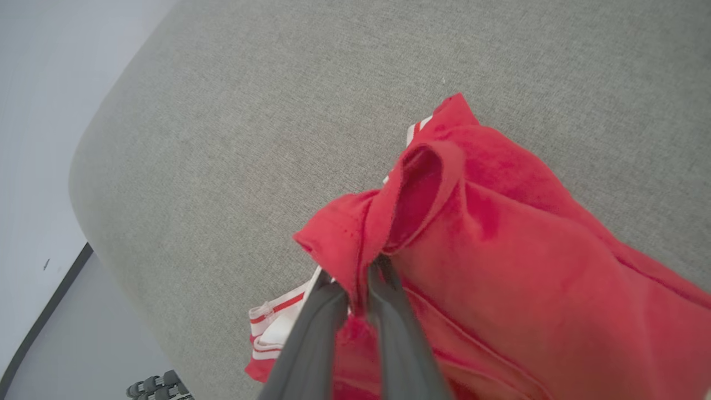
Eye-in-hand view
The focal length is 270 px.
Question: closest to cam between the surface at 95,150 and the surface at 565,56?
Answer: the surface at 565,56

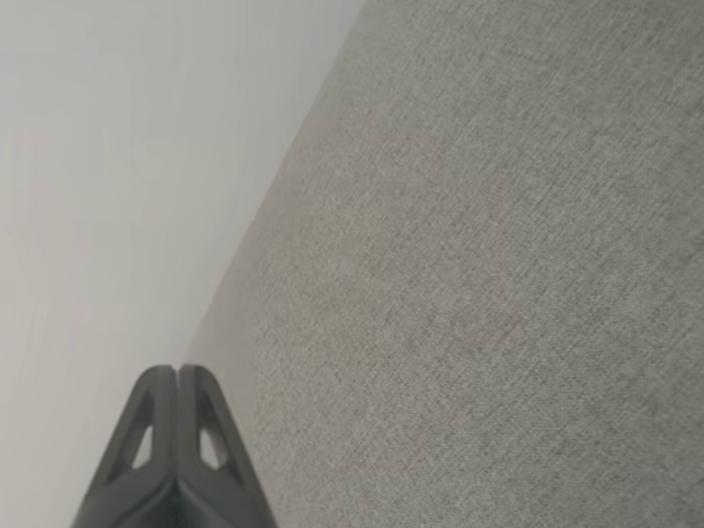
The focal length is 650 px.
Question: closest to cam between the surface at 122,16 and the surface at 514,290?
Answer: the surface at 514,290

